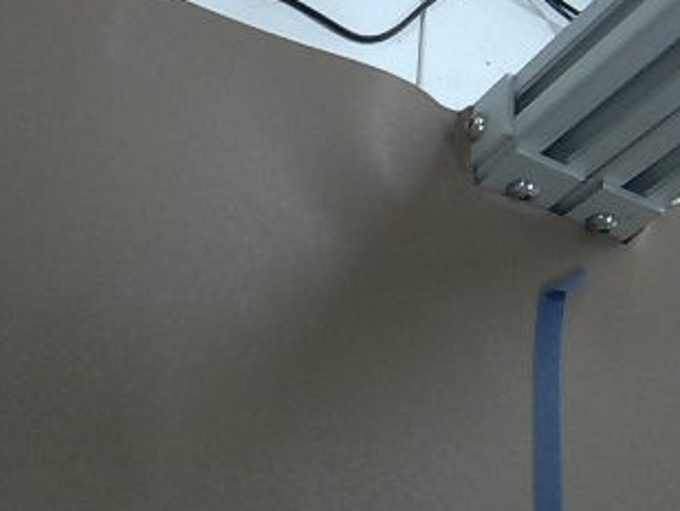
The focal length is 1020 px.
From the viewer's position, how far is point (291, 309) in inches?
11.37

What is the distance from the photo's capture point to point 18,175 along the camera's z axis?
266 mm

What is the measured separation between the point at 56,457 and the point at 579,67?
182 millimetres

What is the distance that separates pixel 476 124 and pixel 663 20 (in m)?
0.079

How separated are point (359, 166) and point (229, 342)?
81 mm

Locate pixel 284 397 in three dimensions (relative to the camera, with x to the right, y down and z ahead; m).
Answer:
(-0.015, 0.038, 0.275)

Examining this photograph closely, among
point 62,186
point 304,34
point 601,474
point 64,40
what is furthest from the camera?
point 304,34

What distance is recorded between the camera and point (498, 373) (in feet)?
1.031

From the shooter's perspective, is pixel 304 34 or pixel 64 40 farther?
pixel 304 34

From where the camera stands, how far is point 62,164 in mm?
274

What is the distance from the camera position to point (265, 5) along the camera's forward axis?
0.496 m

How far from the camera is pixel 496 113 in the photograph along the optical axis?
335mm

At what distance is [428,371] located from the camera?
0.990 feet

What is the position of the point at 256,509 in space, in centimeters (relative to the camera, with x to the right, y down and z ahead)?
(-2.1, 6.2, 25.7)

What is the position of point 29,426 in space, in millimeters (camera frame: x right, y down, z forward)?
(-73, 40, 239)

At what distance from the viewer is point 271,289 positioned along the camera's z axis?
0.289m

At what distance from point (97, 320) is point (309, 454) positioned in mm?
65

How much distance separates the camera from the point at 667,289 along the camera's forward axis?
0.368 metres

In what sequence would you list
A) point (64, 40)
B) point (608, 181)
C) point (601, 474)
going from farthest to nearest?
point (608, 181) > point (601, 474) > point (64, 40)

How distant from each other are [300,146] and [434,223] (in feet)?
0.164

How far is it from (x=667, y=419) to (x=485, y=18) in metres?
0.298

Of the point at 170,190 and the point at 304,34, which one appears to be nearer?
the point at 170,190
